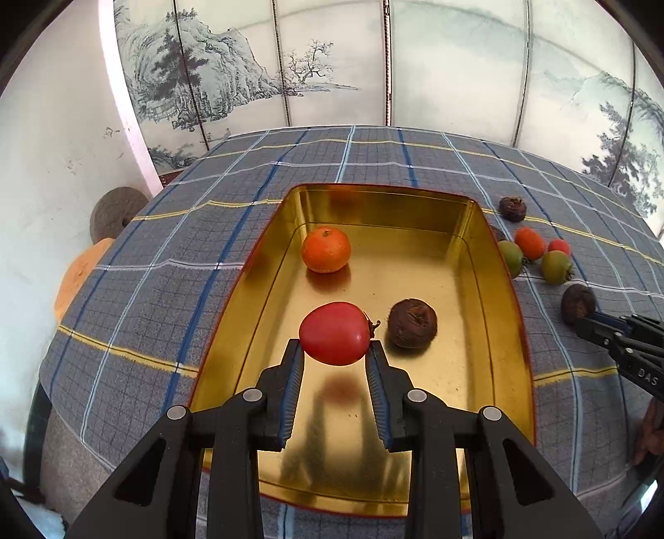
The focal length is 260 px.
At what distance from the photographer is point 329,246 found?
0.648ft

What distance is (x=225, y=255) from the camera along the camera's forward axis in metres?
0.246

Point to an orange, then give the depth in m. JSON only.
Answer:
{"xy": [325, 250], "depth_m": 0.197}

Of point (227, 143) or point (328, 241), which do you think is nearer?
point (328, 241)

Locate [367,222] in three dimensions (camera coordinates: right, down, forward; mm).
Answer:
(34, -59, 251)

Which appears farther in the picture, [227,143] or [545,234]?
[227,143]

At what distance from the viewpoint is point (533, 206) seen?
0.284m

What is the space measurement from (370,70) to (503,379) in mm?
946

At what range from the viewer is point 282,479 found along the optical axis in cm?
11.7

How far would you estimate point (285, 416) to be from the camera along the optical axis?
0.070 meters

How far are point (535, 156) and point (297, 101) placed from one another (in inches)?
36.50

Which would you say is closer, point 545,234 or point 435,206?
point 435,206

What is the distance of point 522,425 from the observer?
0.297 ft

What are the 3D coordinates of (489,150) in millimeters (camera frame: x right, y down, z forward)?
(341, -284, 426)

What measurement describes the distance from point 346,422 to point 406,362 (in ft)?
0.187

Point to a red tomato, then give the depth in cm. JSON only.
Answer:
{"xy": [335, 333], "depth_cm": 10.3}

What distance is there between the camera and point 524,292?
0.617ft

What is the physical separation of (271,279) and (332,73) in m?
0.937

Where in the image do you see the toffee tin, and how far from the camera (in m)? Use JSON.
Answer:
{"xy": [499, 266], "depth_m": 0.155}

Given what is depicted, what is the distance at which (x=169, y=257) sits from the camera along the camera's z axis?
0.827ft

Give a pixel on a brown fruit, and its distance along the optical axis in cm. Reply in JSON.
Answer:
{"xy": [412, 330], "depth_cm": 15.7}
